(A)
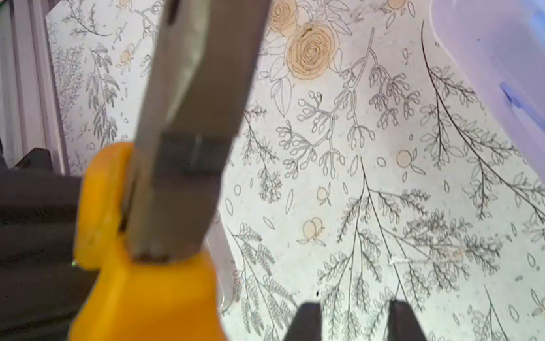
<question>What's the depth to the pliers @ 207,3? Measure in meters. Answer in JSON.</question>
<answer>{"value_m": 0.048}</answer>
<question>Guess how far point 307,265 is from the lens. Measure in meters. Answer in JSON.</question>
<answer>{"value_m": 0.270}</answer>
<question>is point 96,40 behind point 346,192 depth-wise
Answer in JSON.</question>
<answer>{"value": true}</answer>
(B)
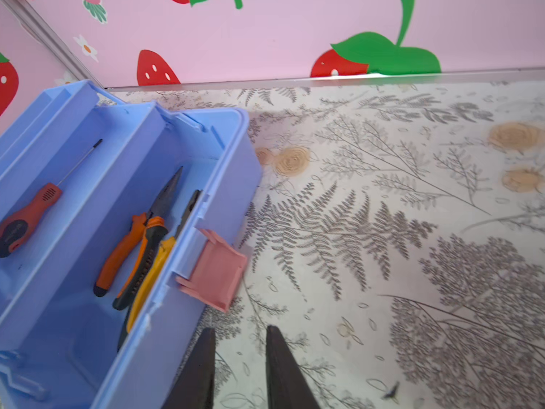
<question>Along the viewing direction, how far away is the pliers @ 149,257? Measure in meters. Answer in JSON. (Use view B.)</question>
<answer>{"value_m": 0.245}</answer>
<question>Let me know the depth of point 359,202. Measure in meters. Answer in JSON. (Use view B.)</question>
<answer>{"value_m": 0.225}</answer>
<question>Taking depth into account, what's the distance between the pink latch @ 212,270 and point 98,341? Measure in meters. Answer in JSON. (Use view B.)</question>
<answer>{"value_m": 0.153}</answer>
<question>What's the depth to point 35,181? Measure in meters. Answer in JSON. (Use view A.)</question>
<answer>{"value_m": 0.100}</answer>
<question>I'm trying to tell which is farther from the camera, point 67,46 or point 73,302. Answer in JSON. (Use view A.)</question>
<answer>{"value": "point 67,46"}</answer>
